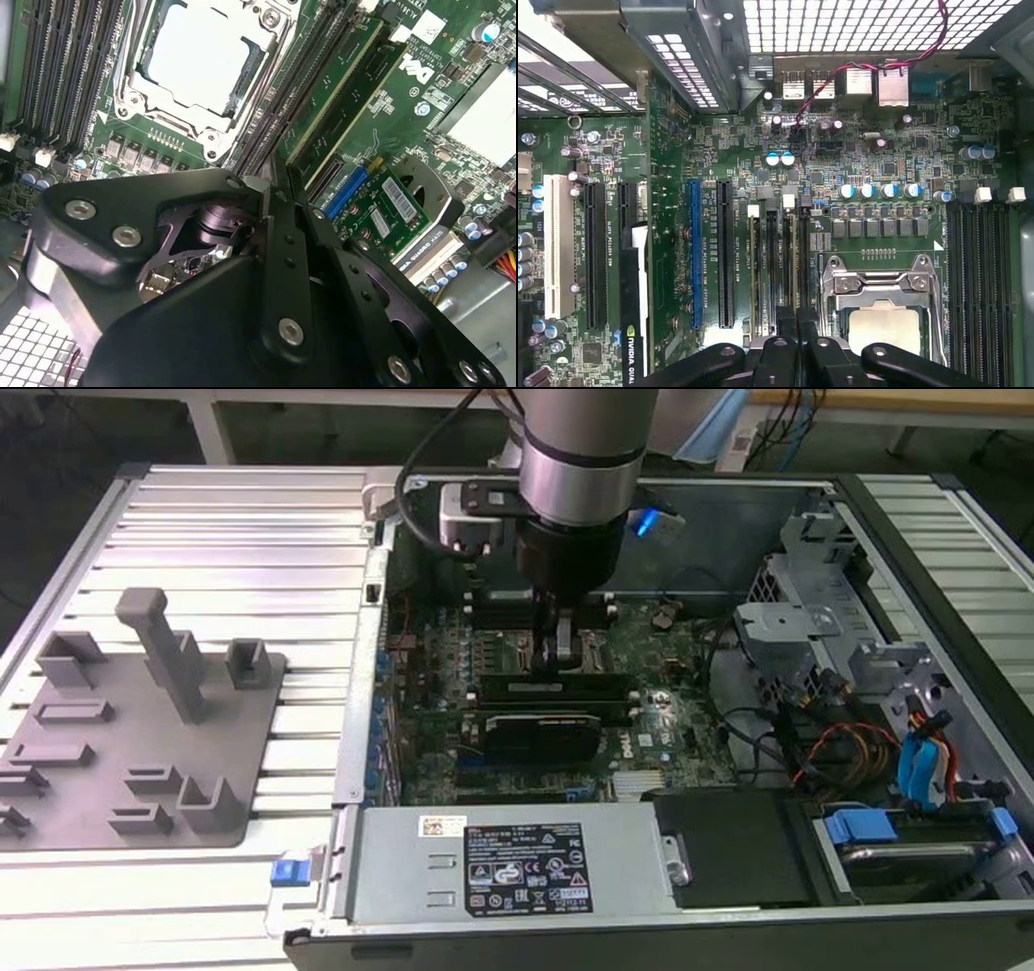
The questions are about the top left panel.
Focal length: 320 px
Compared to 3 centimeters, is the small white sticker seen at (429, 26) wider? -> no
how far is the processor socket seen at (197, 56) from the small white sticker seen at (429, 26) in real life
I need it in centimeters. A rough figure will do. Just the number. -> 12
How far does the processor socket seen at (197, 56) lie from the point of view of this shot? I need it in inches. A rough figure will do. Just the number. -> 6
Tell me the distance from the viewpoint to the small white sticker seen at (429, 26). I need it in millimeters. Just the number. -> 158
